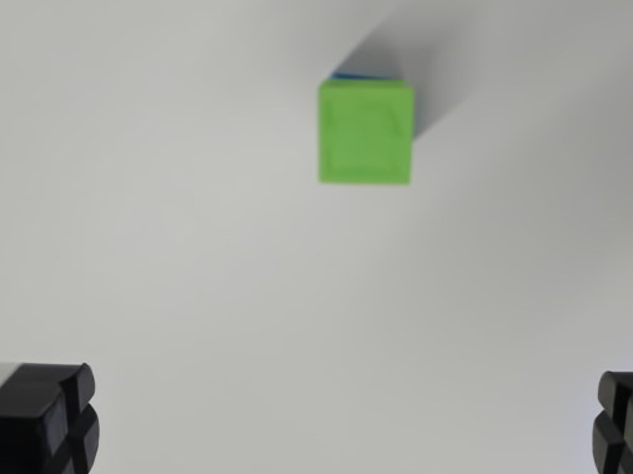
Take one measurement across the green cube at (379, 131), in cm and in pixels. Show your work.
True size ≈ 5.2 cm
Edges: (320, 130), (413, 132)
Size in the image = √((413 − 320)² + (132 − 130)²) = 93 px
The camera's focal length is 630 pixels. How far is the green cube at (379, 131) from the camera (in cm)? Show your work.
Distance = focal length × true size ÷ size in the image = 630 × 5.2 ÷ 93 = 35.2 cm
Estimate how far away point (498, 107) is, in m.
0.453
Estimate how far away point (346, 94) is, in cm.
35.0
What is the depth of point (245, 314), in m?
0.504
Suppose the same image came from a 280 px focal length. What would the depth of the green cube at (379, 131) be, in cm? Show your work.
Distance = focal length × true size ÷ size in the image = 280 × 5.2 ÷ 93 = 15.7 cm
